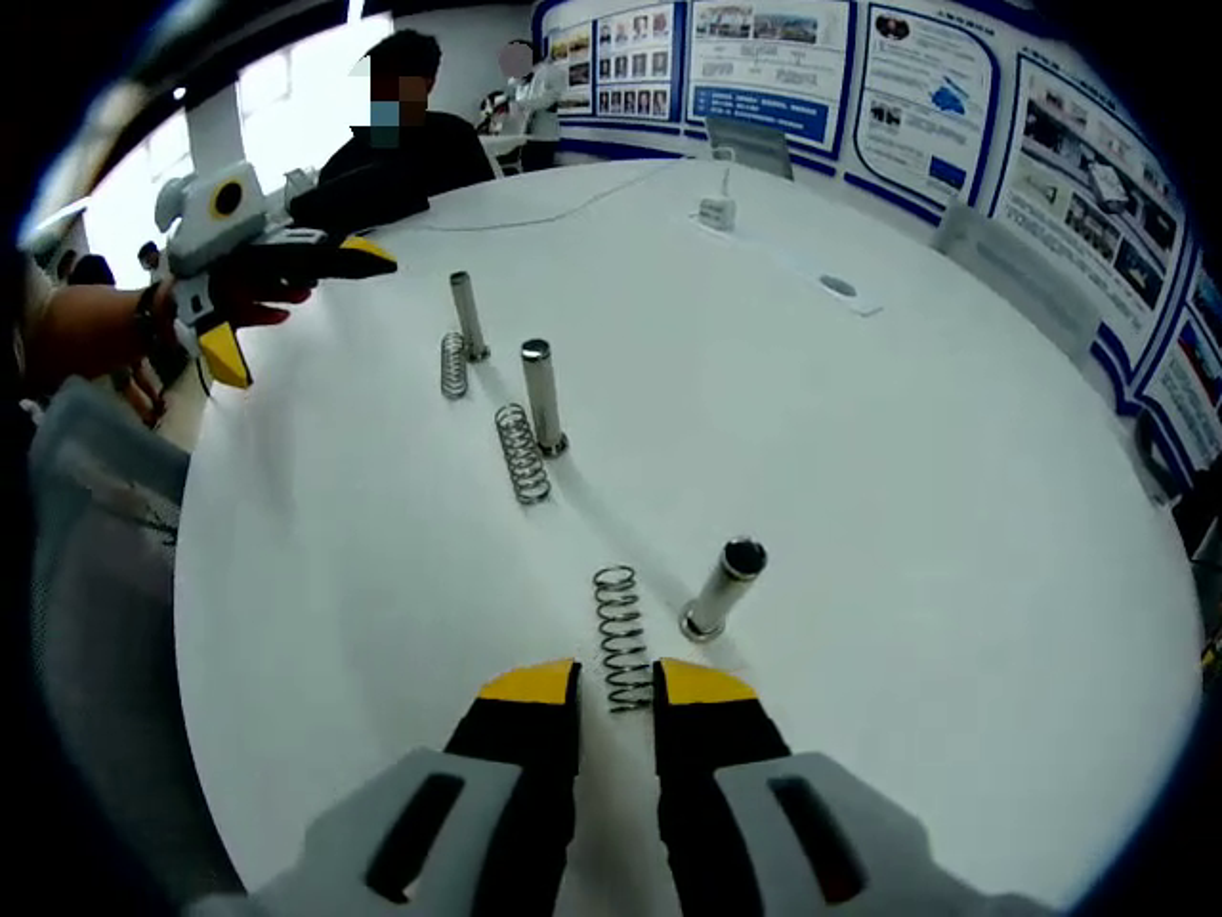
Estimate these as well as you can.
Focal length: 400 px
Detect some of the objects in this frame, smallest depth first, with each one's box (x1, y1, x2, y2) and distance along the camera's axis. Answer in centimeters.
1. metal pin: [680, 537, 768, 642], 9.2 cm
2. metal spring: [592, 565, 653, 713], 12.5 cm
3. metal spring: [495, 403, 550, 504], 17.3 cm
4. metal pin: [521, 338, 569, 457], 17.8 cm
5. metal pin: [451, 271, 491, 361], 19.0 cm
6. metal spring: [439, 332, 468, 399], 21.0 cm
7. white power strip: [697, 197, 737, 231], 37.6 cm
8. gray chair: [706, 117, 792, 181], 110.5 cm
9. gray chair: [495, 143, 525, 176], 172.6 cm

